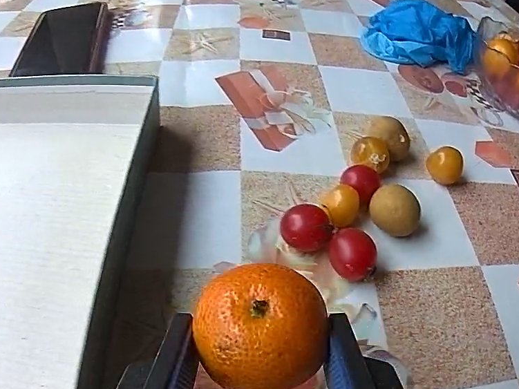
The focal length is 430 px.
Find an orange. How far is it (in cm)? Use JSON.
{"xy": [258, 328], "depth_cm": 10.2}
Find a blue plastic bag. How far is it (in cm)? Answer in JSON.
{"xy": [412, 32], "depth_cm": 34.9}
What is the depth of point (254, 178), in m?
0.240
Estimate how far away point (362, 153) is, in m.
0.239
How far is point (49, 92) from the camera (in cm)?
24.8
